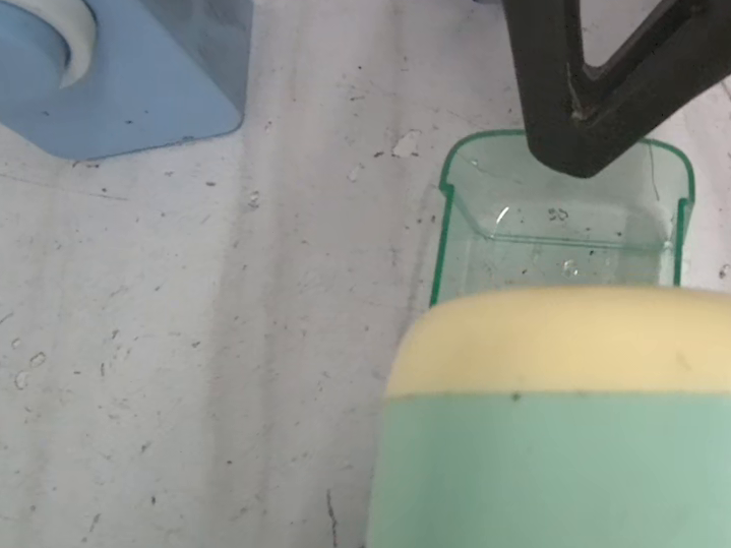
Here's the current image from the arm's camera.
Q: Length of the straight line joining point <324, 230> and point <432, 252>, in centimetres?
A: about 2.9 centimetres
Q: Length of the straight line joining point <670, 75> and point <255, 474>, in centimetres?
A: about 12.1 centimetres
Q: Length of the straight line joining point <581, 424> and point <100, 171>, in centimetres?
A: about 17.8 centimetres
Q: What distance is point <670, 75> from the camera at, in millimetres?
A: about 110 millimetres
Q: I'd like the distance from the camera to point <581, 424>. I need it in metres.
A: about 0.068 metres
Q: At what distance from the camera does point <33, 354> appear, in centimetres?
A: about 20.1 centimetres
